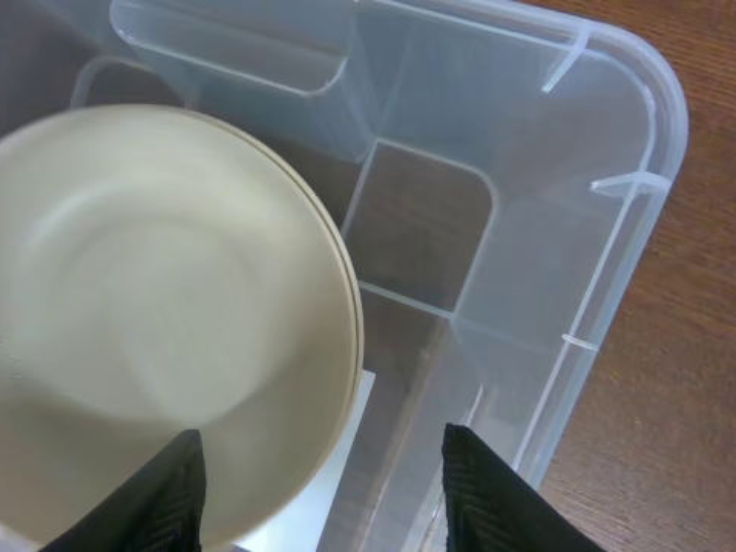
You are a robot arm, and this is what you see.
Input: how much further does the gripper need to advance to be level with the container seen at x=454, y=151
I need it in cm.
Output: 18.6cm
Input: how much further does the gripper need to advance to be level with the bowl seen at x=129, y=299
I need it in cm.
Output: 16.6cm
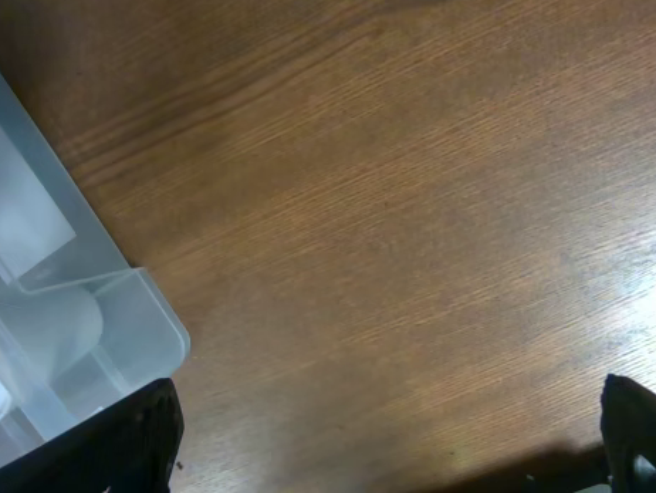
Input: how much further does the gripper need to advance to be level with the container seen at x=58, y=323
I need it in cm.
Output: 15.5cm
